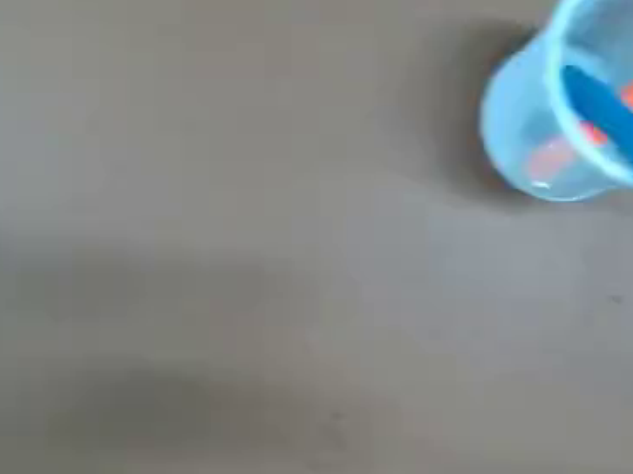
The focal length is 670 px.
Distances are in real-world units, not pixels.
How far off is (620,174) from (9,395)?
294 millimetres

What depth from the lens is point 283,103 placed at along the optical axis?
1.095 ft

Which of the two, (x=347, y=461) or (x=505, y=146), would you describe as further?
(x=347, y=461)

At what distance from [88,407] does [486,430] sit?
0.200 m

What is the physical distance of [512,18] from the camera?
0.334 m

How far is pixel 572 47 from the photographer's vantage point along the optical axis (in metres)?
0.311

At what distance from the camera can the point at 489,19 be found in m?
0.334

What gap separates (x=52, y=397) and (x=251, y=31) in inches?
8.09

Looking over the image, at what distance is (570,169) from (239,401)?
0.624 ft

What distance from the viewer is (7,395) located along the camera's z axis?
33.0 centimetres

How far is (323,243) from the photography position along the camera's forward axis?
33.2 centimetres

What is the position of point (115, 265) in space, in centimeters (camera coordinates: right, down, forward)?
(-9.9, 1.4, 33.2)

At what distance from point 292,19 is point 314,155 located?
6.8cm

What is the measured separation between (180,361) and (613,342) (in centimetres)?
22.0

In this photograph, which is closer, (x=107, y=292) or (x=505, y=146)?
(x=505, y=146)

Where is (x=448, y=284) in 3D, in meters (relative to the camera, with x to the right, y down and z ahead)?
(0.067, 0.024, 0.332)

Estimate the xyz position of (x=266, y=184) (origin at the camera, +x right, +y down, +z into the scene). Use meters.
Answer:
(-0.024, -0.026, 0.333)

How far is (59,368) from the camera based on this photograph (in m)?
0.330

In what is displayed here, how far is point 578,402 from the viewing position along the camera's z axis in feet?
1.089

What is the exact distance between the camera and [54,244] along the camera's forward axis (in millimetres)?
331
